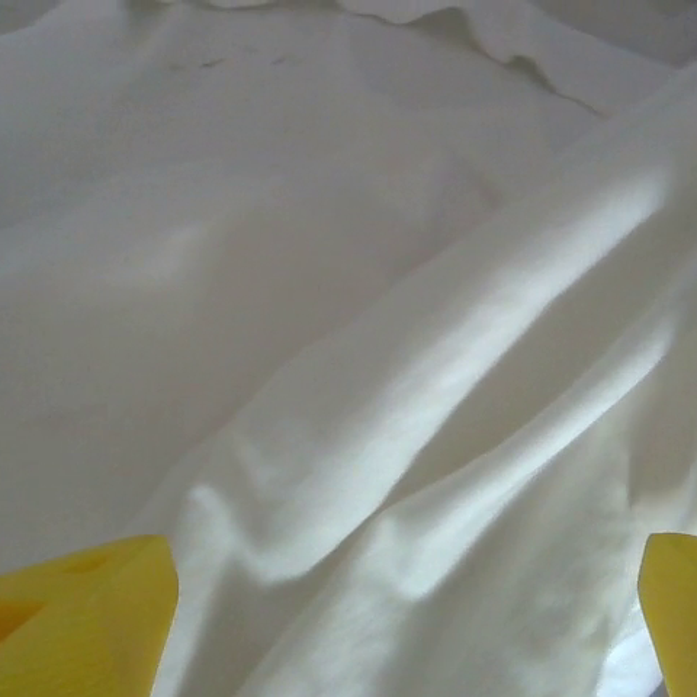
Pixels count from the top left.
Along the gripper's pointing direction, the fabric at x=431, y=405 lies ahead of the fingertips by 3.6 cm.
